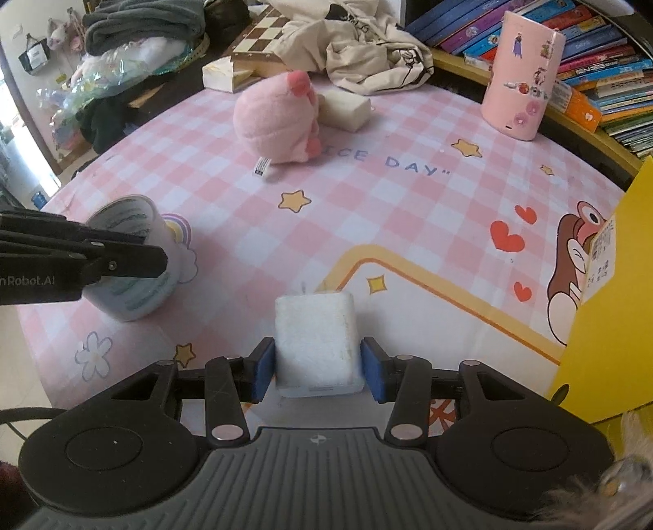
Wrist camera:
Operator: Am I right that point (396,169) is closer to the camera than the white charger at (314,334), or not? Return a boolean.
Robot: False
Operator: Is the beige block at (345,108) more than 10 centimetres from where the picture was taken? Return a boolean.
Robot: True
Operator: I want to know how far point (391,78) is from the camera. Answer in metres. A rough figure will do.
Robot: Around 0.34 metres
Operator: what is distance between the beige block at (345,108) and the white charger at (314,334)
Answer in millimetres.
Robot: Around 247 millimetres
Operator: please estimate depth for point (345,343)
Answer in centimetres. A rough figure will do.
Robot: Around 13 centimetres
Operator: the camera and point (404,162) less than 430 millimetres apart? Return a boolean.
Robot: True
